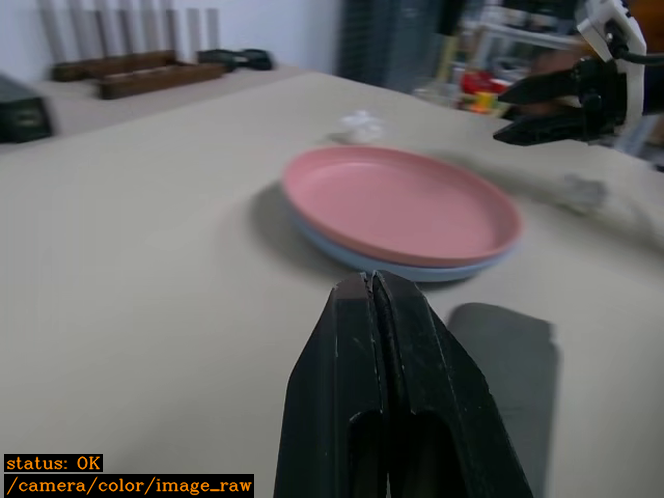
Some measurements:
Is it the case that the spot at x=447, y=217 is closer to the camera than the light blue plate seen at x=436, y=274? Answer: No.
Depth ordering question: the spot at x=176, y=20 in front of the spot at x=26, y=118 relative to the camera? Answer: No.
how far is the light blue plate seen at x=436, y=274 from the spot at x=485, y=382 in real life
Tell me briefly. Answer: 20.2 cm
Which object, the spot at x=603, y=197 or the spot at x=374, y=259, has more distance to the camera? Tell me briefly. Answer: The spot at x=603, y=197 lies farther out.
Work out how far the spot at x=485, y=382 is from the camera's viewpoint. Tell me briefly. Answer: 6.4 cm.
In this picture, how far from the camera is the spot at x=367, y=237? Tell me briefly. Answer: I'd say 30.2 cm.
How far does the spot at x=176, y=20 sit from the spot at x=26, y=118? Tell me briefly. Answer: The distance is about 41.3 cm.
